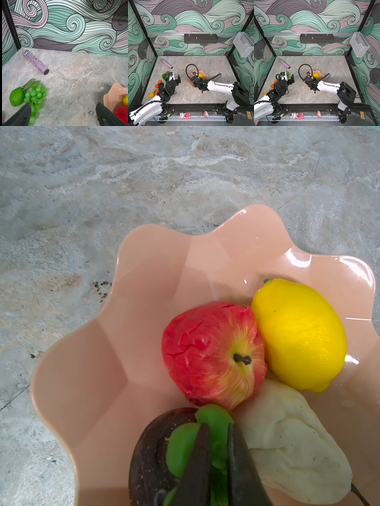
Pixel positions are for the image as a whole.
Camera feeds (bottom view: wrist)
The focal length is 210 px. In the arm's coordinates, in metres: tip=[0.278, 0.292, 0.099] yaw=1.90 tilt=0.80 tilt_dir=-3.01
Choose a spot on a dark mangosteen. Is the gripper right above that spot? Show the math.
Dark mangosteen: pixel (150, 451)
Spot straight below the gripper: (215, 435)
Gap right in the image: about -0.029 m
Gap up in the image: about -0.008 m
Image right, in the arm's axes = (cos(yaw), sin(yaw)) = (cos(1.90), sin(1.90)) = (-0.323, 0.946)
Image up, in the arm's axes = (-sin(yaw), cos(yaw)) = (-0.946, -0.323)
Move = gap right * image right + gap up * image up = -0.029 * (-0.323, 0.946) + (-0.008) * (-0.946, -0.323) = (0.017, -0.025) m
Goal = tip + move = (0.278, 0.292) + (0.017, -0.025) = (0.295, 0.267) m
Distance to move = sqrt(0.017^2 + (-0.025)^2) = 0.030 m
Lined up (within 0.02 m)? 0.030 >= 0.02, so no
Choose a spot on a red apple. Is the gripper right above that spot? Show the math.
Red apple: pixel (208, 352)
Spot straight below the gripper: (215, 435)
Gap right in the image: about -0.001 m
Gap up in the image: about 0.036 m
Image right, in the arm's axes = (cos(yaw), sin(yaw)) = (cos(1.90), sin(1.90)) = (-0.323, 0.946)
Image up, in the arm's axes = (-sin(yaw), cos(yaw)) = (-0.946, -0.323)
Move = gap right * image right + gap up * image up = -0.001 * (-0.323, 0.946) + 0.036 * (-0.946, -0.323) = (-0.034, -0.013) m
Goal = tip + move = (0.278, 0.292) + (-0.034, -0.013) = (0.244, 0.279) m
Distance to move = sqrt((-0.034)^2 + (-0.013)^2) = 0.036 m
Lined up (within 0.02 m)? 0.036 >= 0.02, so no
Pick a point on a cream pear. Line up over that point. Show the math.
Cream pear: pixel (291, 442)
Spot straight below the gripper: (215, 435)
Gap right in the image: about 0.049 m
Gap up in the image: about -0.009 m
Image right, in the arm's axes = (cos(yaw), sin(yaw)) = (cos(1.90), sin(1.90)) = (-0.323, 0.946)
Image up, in the arm's axes = (-sin(yaw), cos(yaw)) = (-0.946, -0.323)
Move = gap right * image right + gap up * image up = 0.049 * (-0.323, 0.946) + (-0.009) * (-0.946, -0.323) = (-0.007, 0.049) m
Goal = tip + move = (0.278, 0.292) + (-0.007, 0.049) = (0.271, 0.341) m
Distance to move = sqrt((-0.007)^2 + 0.049^2) = 0.049 m
Lined up before moving (within 0.02 m)? 0.049 >= 0.02, so no
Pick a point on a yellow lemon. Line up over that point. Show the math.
Yellow lemon: pixel (300, 333)
Spot straight below the gripper: (215, 435)
Gap right in the image: about 0.064 m
Gap up in the image: about 0.052 m
Image right, in the arm's axes = (cos(yaw), sin(yaw)) = (cos(1.90), sin(1.90)) = (-0.323, 0.946)
Image up, in the arm's axes = (-sin(yaw), cos(yaw)) = (-0.946, -0.323)
Move = gap right * image right + gap up * image up = 0.064 * (-0.323, 0.946) + 0.052 * (-0.946, -0.323) = (-0.070, 0.044) m
Goal = tip + move = (0.278, 0.292) + (-0.070, 0.044) = (0.208, 0.336) m
Distance to move = sqrt((-0.070)^2 + 0.044^2) = 0.083 m
Lined up before moving (within 0.02 m)? 0.083 >= 0.02, so no
